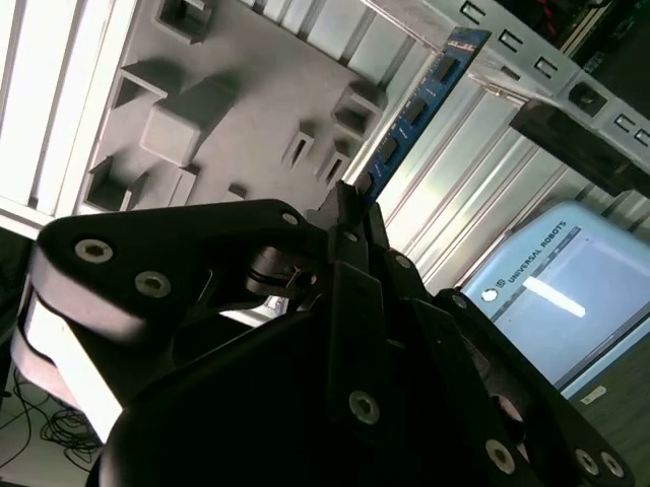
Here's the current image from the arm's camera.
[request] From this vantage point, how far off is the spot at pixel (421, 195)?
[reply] 399 millimeters
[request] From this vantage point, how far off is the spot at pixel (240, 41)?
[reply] 320 millimeters
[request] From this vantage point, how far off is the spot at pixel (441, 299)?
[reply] 126 millimeters
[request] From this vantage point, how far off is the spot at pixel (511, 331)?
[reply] 456 millimeters
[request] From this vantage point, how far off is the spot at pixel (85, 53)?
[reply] 325 millimeters
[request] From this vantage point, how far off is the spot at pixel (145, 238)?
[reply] 83 millimeters
